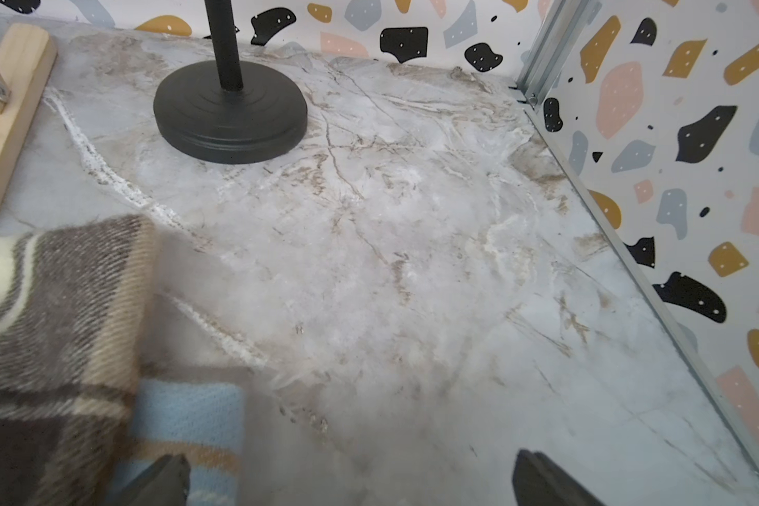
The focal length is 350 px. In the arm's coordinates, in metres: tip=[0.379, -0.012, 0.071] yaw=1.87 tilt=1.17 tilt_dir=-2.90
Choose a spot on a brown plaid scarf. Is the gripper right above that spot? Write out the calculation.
Brown plaid scarf: at (4, 322)
Where the gripper would land: (338, 505)
Gap right in the picture: about -0.129 m
Gap up in the picture: about 0.045 m
Picture right, in the arm's axes = (cos(yaw), sin(yaw)) = (cos(1.87), sin(1.87)) = (-0.295, 0.956)
Picture up, in the arm's axes = (-sin(yaw), cos(yaw)) = (-0.956, -0.295)
Move = gap right * picture right + gap up * picture up = -0.129 * (-0.295, 0.956) + 0.045 * (-0.956, -0.295) = (-0.005, -0.137) m
New position = tip + move = (0.379, -0.012) + (-0.005, -0.137) = (0.374, -0.149) m
Length of the move = sqrt((-0.005)^2 + (-0.137)^2) = 0.137 m
Lined up (within 0.02 m)? 0.137 >= 0.02, so no
